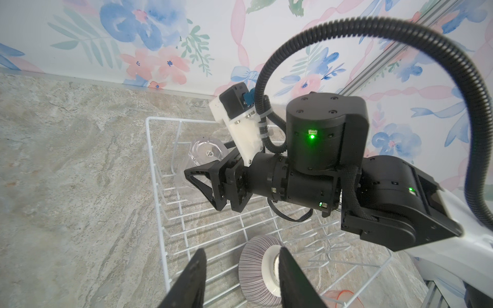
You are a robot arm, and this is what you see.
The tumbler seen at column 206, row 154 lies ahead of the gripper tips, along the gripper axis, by 19 cm.
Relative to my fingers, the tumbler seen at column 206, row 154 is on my left.
